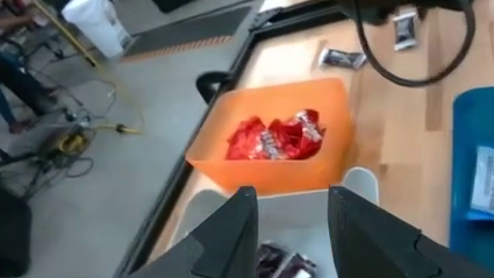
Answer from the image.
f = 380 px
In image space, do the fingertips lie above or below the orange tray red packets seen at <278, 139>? below
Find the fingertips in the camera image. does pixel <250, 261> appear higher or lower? lower
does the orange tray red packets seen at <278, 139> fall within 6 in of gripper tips no
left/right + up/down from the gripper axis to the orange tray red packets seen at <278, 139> right 0.5 in / down 4.2 in
